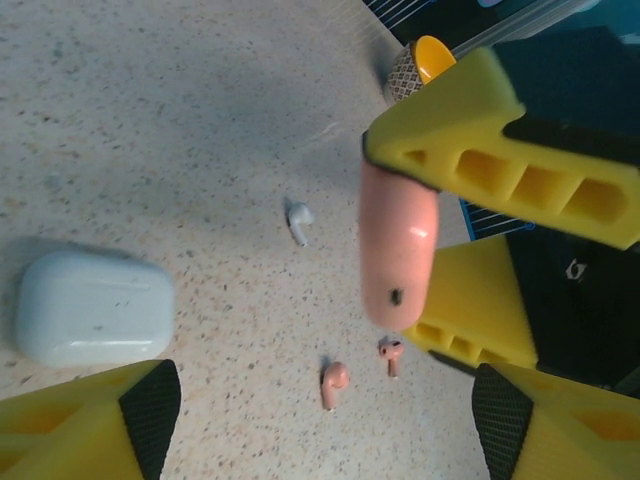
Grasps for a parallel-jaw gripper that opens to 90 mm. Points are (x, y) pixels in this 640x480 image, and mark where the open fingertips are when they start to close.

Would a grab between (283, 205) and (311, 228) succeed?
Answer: Yes

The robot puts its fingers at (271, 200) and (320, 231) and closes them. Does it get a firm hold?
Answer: Yes

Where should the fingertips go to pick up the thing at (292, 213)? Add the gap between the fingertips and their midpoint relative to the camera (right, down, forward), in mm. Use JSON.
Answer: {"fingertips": [[277, 208], [315, 229]], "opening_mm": 43, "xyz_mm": [-17, -15, 299]}

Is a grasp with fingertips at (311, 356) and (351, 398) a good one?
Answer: Yes

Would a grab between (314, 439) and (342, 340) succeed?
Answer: Yes

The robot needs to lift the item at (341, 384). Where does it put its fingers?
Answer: [[306, 349], [354, 410]]

